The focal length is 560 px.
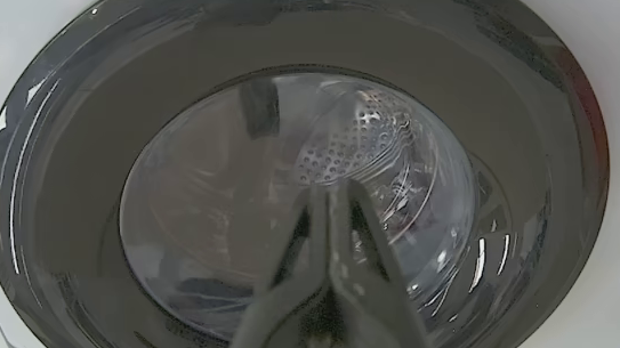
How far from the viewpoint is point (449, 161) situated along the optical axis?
48.9 centimetres

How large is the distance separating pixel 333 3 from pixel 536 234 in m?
0.27

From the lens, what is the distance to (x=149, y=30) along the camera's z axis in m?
0.38

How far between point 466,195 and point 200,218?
0.805 feet

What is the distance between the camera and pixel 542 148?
0.45 meters

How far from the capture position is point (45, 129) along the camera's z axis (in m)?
0.41

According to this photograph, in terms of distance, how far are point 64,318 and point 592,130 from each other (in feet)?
1.59

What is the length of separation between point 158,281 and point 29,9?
263 mm

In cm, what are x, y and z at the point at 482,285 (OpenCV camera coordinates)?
(16.2, 10.5, 52.6)

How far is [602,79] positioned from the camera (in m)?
0.47

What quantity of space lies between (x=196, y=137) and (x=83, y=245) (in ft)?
0.43

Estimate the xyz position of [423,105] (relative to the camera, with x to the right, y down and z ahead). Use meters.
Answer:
(0.094, -0.057, 0.460)

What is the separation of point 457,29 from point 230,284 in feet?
1.12

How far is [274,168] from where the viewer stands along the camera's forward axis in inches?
20.65

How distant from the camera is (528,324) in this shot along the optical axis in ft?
1.74

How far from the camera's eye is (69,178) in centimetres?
44.0

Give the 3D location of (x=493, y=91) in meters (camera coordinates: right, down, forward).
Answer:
(0.141, -0.063, 0.423)

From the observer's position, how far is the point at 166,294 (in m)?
0.55
